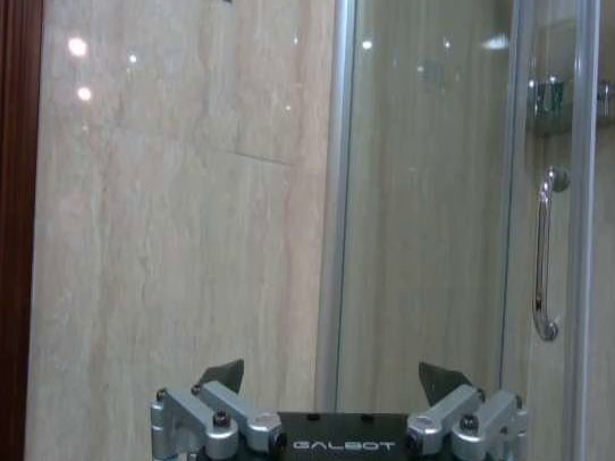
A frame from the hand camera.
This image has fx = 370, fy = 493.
the spot at pixel (52, 167) observed depth:
531mm
depth of the spot at pixel (606, 385):
853mm
camera range to the spot at pixel (151, 287):
594mm
camera depth of the spot at pixel (132, 369):
581mm
range to the spot at pixel (226, 327):
654mm
the spot at pixel (352, 229) camera distance:
724mm
measured depth of the spot at pixel (333, 154):
750mm
direct distance the spot at pixel (352, 229)–the spot at pixel (333, 154):
122mm
